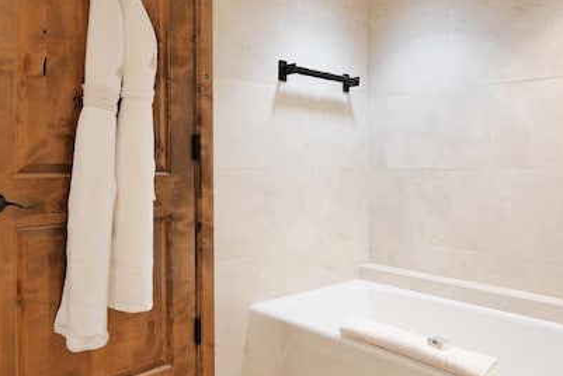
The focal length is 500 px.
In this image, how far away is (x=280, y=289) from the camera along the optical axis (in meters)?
2.46

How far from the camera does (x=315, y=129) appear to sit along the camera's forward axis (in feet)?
8.52

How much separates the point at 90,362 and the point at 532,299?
182 centimetres

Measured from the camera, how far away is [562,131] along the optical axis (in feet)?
6.77

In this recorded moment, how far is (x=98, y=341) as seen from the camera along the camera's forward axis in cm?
174

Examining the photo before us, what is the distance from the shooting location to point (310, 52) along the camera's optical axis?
255 cm

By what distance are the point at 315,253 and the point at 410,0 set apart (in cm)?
146

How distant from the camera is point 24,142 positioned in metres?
1.72

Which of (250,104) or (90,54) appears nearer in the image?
(90,54)

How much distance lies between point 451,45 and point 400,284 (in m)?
1.27

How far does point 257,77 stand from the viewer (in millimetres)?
2339

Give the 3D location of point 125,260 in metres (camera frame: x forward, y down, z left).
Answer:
(1.80, 0.25, 0.55)

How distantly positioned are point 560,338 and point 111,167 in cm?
183

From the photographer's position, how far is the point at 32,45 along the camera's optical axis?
1.73m

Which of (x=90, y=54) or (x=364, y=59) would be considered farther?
(x=364, y=59)

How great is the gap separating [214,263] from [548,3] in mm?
1865

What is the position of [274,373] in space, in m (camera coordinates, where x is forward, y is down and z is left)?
(2.23, 0.82, 0.03)

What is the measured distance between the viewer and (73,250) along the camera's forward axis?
1702mm

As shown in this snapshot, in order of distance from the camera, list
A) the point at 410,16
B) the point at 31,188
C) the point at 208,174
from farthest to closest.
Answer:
the point at 410,16 → the point at 208,174 → the point at 31,188

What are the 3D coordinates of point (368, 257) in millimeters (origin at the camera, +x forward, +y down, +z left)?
(2896, 407, -513)

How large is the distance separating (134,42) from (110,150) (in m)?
0.41

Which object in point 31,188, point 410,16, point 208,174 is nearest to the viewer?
point 31,188
